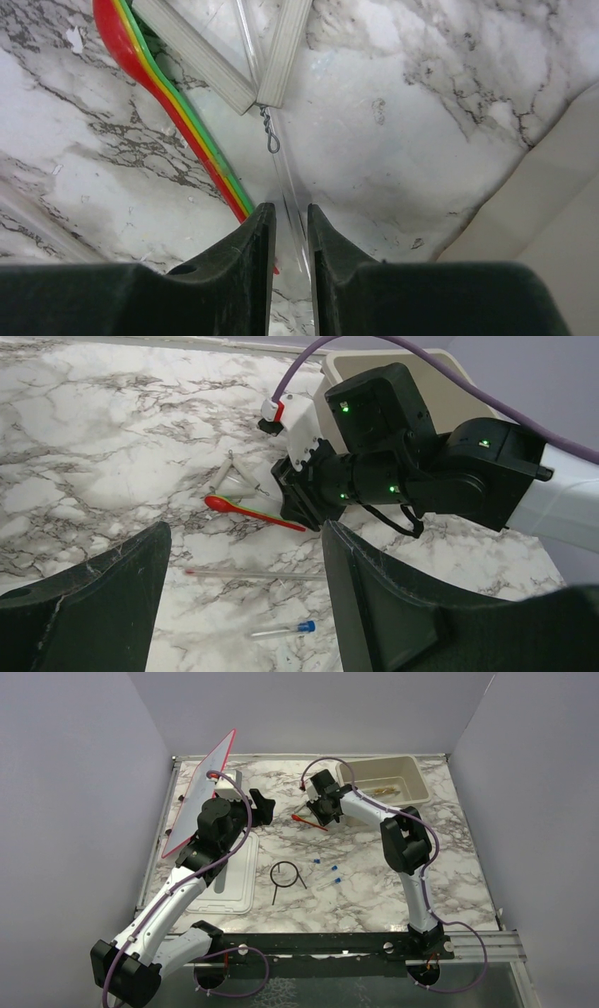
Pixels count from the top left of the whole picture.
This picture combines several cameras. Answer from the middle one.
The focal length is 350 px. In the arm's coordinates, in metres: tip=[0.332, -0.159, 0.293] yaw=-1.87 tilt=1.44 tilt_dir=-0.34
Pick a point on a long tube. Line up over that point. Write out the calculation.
Long tube: at (249, 574)
Where the gripper would land: (168, 631)
Gap right in the picture ≈ 0.087 m
Gap up in the picture ≈ 0.071 m
Picture right, in the arm's axes = (cos(yaw), sin(yaw)) = (cos(-1.87), sin(-1.87)) = (-0.295, -0.956)
Picture up, in the arm's axes = (-sin(yaw), cos(yaw)) = (0.956, -0.295)
Move = gap right · picture right + gap up · picture up = 0.087 · (-0.295, -0.956) + 0.071 · (0.956, -0.295) = (0.042, -0.104) m
Target = tip + move = (0.332, -0.159) + (0.042, -0.104) = (0.374, -0.263) m
Length of the move = √(0.042² + (-0.104)²) = 0.112 m
Lined up before the move (within 0.02 m)? 0.112 ≥ 0.02, so no
